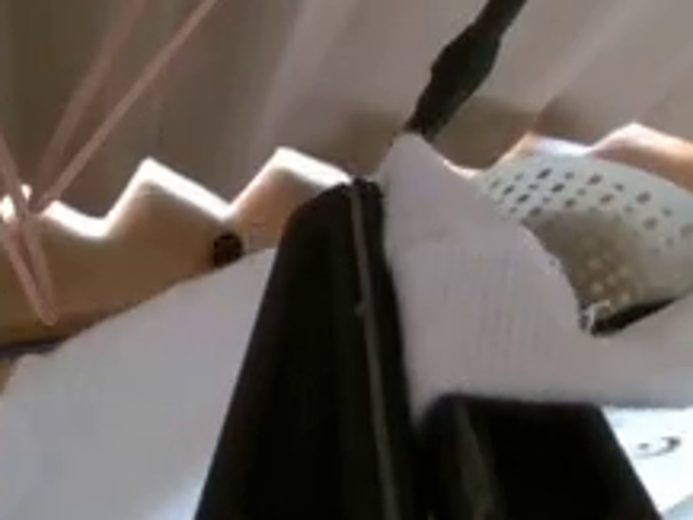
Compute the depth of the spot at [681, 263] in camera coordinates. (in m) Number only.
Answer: 1.394
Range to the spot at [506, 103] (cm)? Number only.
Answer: 144.5
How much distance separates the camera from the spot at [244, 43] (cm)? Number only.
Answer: 112.5
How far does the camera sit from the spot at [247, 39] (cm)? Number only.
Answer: 112.4
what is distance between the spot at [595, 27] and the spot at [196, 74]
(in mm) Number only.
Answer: 484
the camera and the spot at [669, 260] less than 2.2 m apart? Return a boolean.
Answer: true
